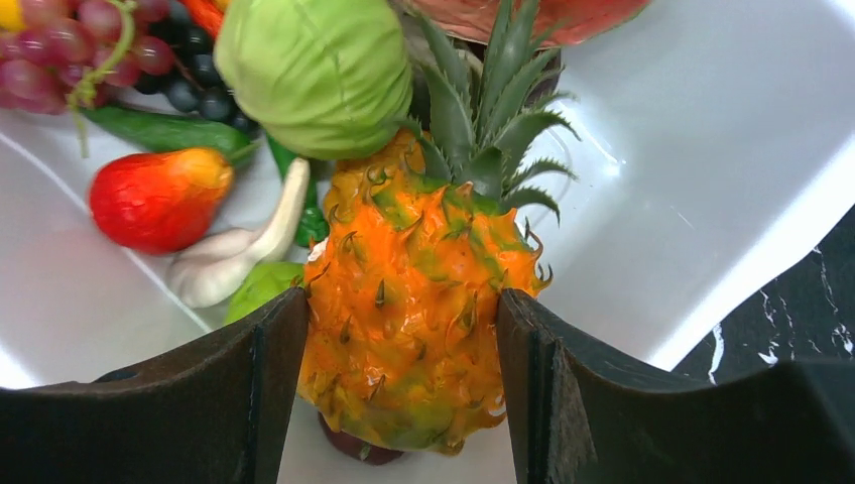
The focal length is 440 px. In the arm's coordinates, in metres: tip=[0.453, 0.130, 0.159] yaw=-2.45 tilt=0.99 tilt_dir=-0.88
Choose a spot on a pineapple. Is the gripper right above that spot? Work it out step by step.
Pineapple: at (416, 262)
Spot straight below the gripper: (403, 296)
Gap right in the image ≈ 0.005 m
Gap up in the image ≈ 0.010 m
Image right, in the arm's axes = (cos(yaw), sin(yaw)) = (cos(-2.45), sin(-2.45)) = (-0.770, -0.638)
Image up, in the arm's axes = (-sin(yaw), cos(yaw)) = (0.638, -0.770)
Move = gap right · image right + gap up · image up = 0.005 · (-0.770, -0.638) + 0.010 · (0.638, -0.770) = (0.003, -0.011) m
Goal = tip + move = (0.453, 0.130) + (0.003, -0.011) = (0.456, 0.119) m
Length of the move = √(0.003² + (-0.011)²) = 0.011 m
Lined up (within 0.02 m)? 0.011 < 0.02, so yes
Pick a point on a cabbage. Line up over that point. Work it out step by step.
Cabbage: at (310, 54)
Spot straight below the gripper: (403, 296)
Gap right in the image ≈ -0.039 m
Gap up in the image ≈ 0.101 m
Image right, in the arm's axes = (cos(yaw), sin(yaw)) = (cos(-2.45), sin(-2.45)) = (-0.770, -0.638)
Image up, in the arm's axes = (-sin(yaw), cos(yaw)) = (0.638, -0.770)
Move = gap right · image right + gap up · image up = -0.039 · (-0.770, -0.638) + 0.101 · (0.638, -0.770) = (0.094, -0.053) m
Goal = tip + move = (0.453, 0.130) + (0.094, -0.053) = (0.547, 0.077) m
Length of the move = √(0.094² + (-0.053)²) = 0.108 m
Already lined up (within 0.02 m)? 0.108 ≥ 0.02, so no
